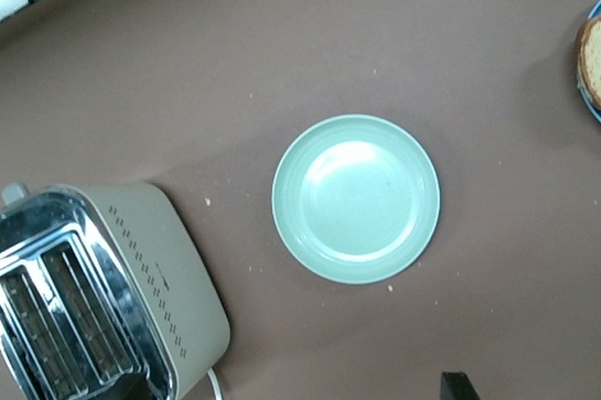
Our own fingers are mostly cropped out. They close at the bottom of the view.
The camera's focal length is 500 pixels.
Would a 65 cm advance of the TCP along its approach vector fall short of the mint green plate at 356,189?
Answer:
No
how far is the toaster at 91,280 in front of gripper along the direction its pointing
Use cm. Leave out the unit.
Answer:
29.3
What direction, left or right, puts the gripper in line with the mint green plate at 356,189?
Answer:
right
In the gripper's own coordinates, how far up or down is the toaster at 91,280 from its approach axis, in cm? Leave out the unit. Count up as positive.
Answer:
-4.3
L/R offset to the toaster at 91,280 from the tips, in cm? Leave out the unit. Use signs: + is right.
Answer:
-21.1
